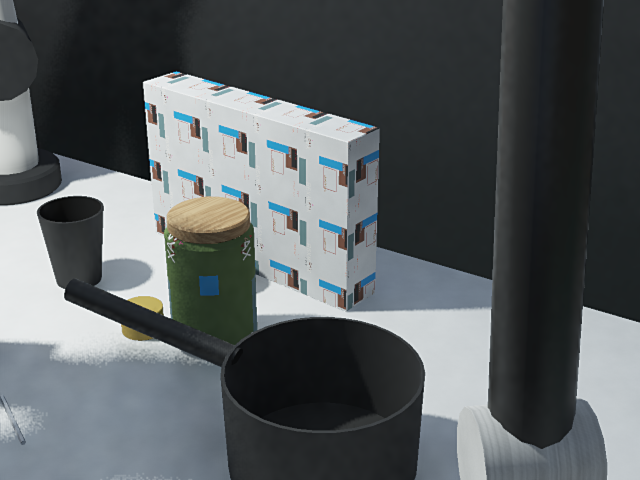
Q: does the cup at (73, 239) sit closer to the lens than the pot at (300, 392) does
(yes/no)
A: no
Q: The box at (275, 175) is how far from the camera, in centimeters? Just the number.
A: 109.8
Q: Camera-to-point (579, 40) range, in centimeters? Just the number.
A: 59.3
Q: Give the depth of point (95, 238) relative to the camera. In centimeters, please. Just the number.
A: 112.6
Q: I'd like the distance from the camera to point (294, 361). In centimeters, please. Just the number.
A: 92.3
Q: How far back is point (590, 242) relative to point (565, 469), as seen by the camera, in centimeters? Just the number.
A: 64.8
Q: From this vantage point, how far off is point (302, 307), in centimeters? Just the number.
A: 111.2
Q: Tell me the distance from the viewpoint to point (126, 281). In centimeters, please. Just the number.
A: 116.5
